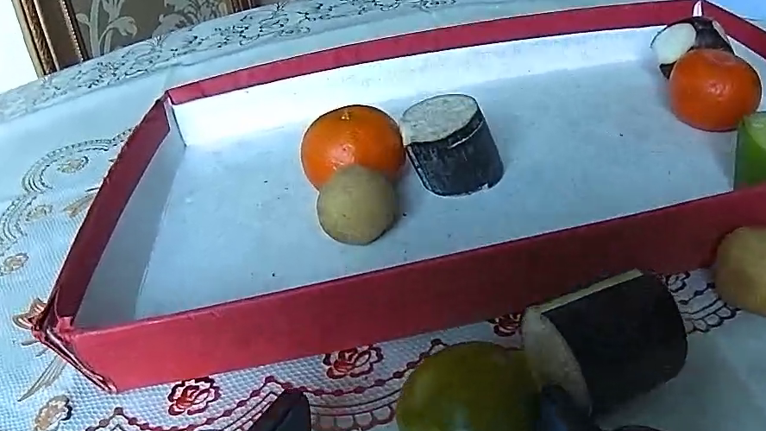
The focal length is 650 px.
Suppose someone stood far beyond both objects, looking straight back toward the camera. Which would be nearer to them, the green tomato at (x=465, y=408) or the dark cut cylinder at (x=446, y=135)?
Options: the green tomato | the dark cut cylinder
the dark cut cylinder
Rotating the picture 90 degrees counterclockwise, which would sit farther right, the green tomato at (x=465, y=408) or the small tan fruit at (x=354, y=209)?
Options: the green tomato | the small tan fruit
the green tomato
